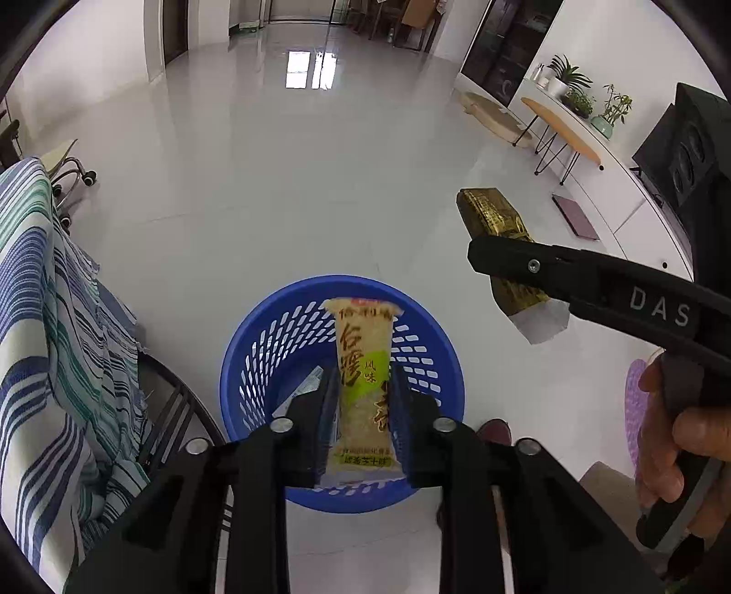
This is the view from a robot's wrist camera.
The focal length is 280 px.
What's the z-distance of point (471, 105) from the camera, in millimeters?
1327 mm.
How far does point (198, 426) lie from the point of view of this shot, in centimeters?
40.8 cm.
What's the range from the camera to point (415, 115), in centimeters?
113.4 cm.
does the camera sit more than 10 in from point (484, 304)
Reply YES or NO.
YES.
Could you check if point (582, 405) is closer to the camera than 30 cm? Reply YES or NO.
NO.
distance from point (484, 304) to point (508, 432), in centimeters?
32.8 cm.
